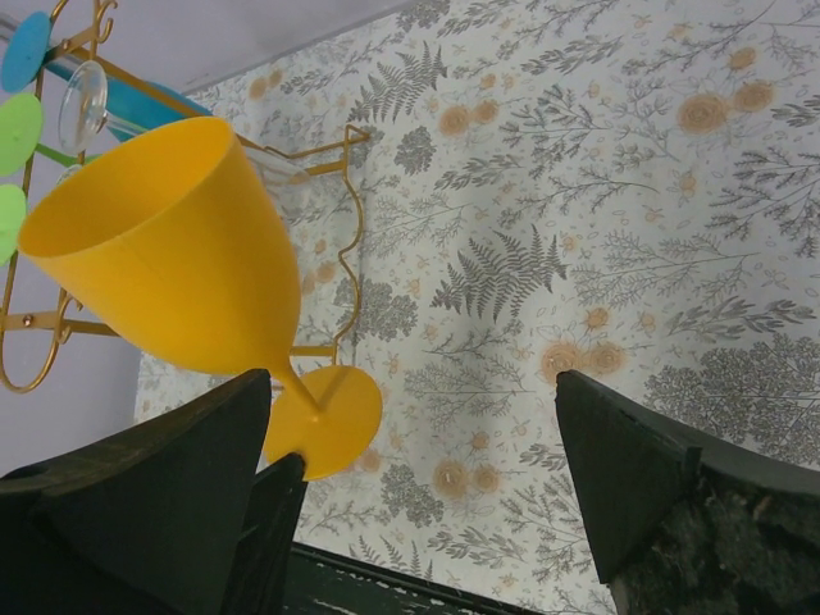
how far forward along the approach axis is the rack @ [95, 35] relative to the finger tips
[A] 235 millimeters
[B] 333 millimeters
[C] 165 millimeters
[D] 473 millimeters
B

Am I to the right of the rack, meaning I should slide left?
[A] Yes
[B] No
A

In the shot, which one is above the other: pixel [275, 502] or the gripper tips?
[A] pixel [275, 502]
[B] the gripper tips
B

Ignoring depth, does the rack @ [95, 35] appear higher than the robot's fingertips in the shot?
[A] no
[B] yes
B

